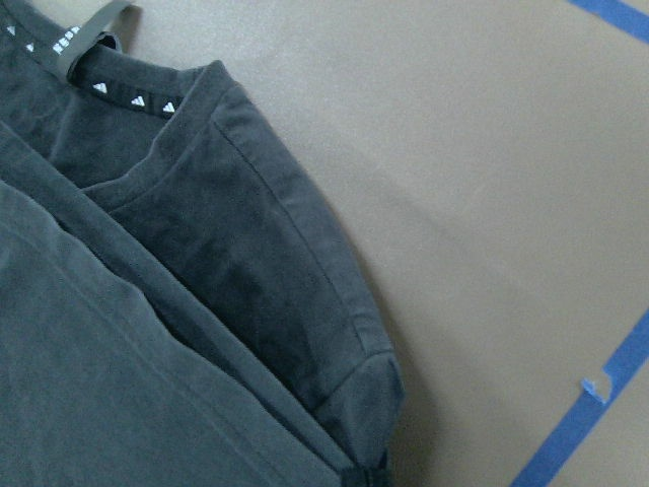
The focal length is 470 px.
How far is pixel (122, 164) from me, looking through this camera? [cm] 22.9 centimetres
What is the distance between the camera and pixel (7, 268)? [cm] 23.5 centimetres
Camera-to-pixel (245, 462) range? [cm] 17.9 centimetres
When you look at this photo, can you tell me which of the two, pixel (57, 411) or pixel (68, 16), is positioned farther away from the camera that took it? pixel (68, 16)
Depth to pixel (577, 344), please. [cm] 17.6 centimetres
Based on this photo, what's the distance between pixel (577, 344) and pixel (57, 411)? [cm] 22.5 centimetres
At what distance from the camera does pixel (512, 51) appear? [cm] 19.5 centimetres
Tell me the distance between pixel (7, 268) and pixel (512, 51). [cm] 25.8 centimetres
